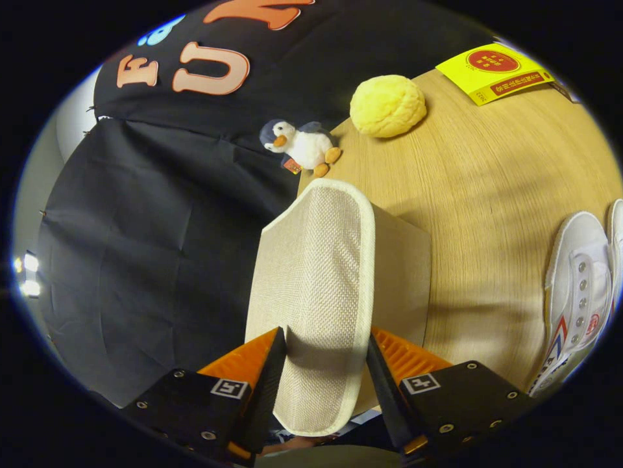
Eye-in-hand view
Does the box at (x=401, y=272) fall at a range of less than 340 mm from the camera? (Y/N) Y
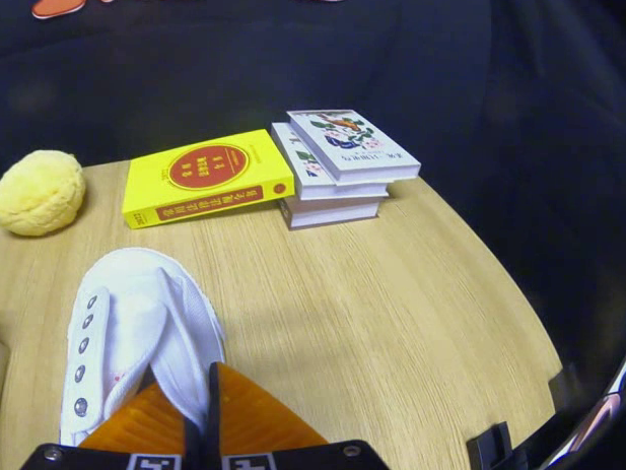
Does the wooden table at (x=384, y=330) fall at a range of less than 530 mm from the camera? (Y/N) Y
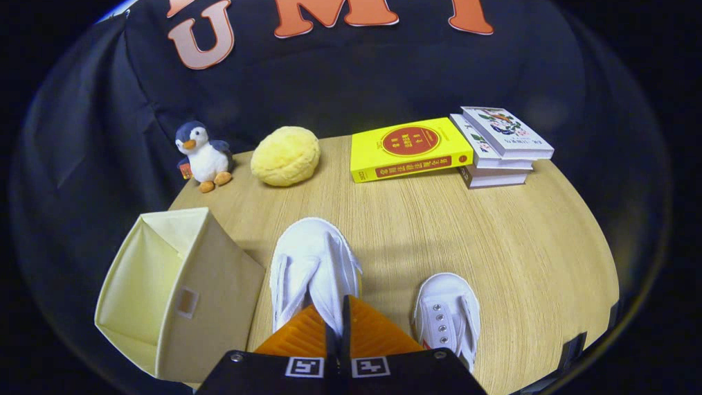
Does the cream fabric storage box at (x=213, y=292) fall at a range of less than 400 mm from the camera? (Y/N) Y
